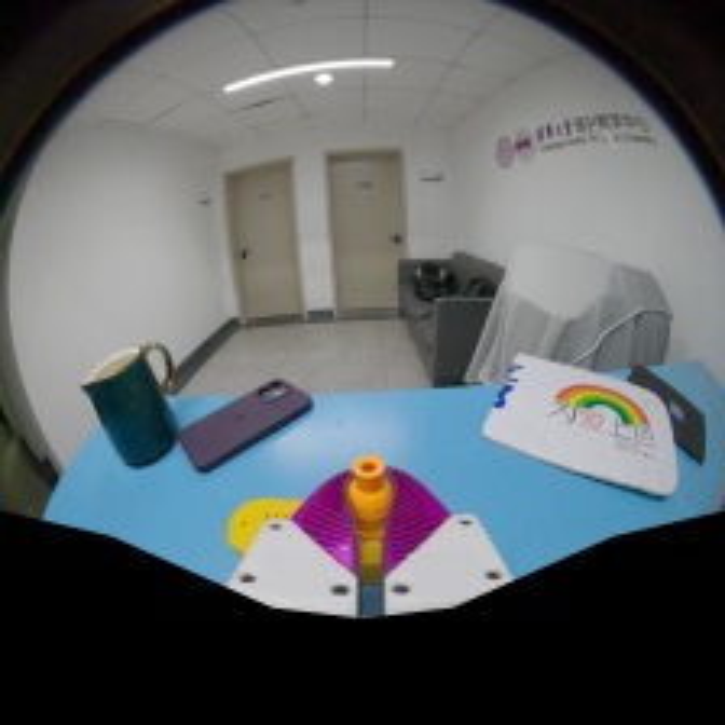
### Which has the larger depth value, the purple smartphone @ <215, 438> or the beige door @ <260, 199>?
the beige door

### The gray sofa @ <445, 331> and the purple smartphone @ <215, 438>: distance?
144.7 cm

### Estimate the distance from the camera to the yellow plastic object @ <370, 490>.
12.3 cm

